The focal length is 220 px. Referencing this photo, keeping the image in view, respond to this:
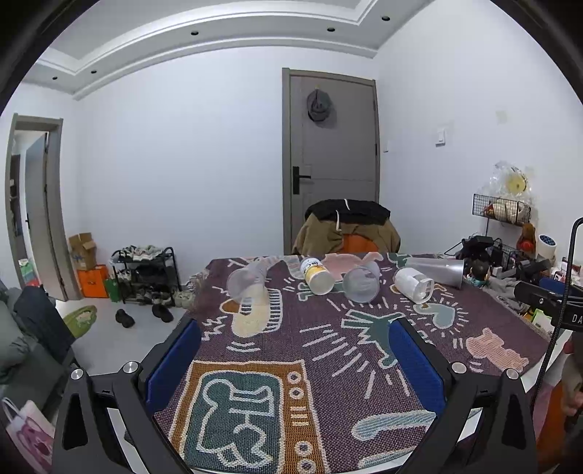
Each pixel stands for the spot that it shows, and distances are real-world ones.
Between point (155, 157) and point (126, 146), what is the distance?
1.222 feet

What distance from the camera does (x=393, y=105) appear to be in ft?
4.636

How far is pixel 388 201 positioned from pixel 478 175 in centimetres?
99.9

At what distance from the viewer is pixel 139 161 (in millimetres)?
1548

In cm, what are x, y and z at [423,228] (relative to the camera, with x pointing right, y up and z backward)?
(87.8, 16.5, -133.2)

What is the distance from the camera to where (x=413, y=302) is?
0.475 m

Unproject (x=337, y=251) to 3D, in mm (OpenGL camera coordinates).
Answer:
(259, 9, -1302)

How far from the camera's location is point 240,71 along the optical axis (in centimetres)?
143.8

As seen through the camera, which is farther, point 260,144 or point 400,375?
point 260,144

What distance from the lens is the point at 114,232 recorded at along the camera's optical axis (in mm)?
1699

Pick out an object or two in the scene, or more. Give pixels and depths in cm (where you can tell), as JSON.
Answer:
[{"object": "frosted cup", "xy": [362, 282], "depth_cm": 49.9}, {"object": "tall grey cup", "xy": [437, 271], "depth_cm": 55.1}, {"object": "yellow-and-white cup", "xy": [316, 275], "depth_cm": 52.2}, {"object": "white mug", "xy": [413, 284], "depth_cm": 46.4}, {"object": "shoe rack", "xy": [146, 269], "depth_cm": 167.9}, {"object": "clear cup", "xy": [246, 280]}]

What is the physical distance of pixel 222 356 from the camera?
0.332 m

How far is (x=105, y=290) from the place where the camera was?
5.657 feet

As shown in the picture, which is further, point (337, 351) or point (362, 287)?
point (362, 287)

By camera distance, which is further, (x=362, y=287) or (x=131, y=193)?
(x=131, y=193)

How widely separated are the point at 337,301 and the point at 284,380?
257mm

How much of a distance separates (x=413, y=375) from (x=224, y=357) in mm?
326

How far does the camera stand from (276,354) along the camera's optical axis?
34.3 centimetres
